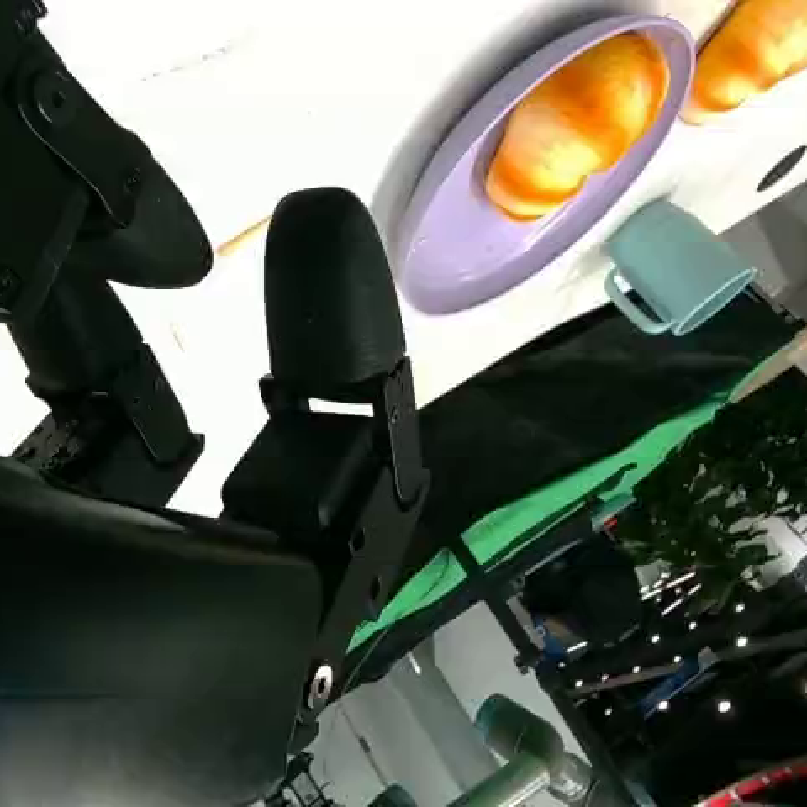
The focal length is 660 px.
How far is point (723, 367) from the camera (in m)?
1.030
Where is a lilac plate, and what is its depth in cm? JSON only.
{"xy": [463, 253], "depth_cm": 40.6}
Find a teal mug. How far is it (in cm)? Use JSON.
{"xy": [683, 269], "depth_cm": 51.6}
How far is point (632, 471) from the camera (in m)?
1.206
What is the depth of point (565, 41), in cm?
28.4
